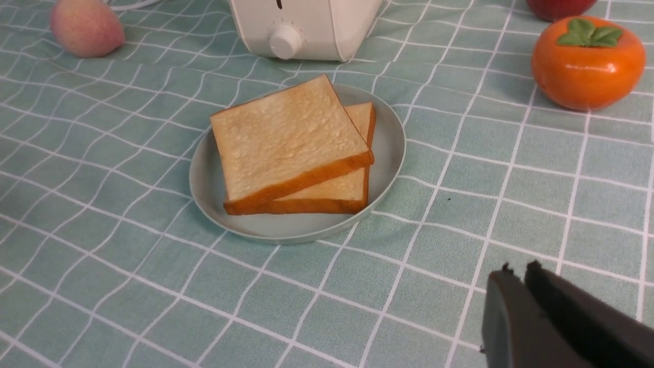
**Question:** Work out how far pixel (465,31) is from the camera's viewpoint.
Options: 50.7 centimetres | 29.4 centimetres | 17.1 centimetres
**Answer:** 50.7 centimetres

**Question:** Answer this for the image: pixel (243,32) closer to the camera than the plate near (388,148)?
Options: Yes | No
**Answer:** No

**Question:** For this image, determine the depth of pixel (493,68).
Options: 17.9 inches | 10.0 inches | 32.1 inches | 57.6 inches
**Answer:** 17.9 inches

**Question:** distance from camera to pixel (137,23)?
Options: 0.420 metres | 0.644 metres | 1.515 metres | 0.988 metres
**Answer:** 0.644 metres

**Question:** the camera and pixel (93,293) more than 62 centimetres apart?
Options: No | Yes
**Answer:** No

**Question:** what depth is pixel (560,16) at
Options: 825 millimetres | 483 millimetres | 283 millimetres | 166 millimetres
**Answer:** 483 millimetres

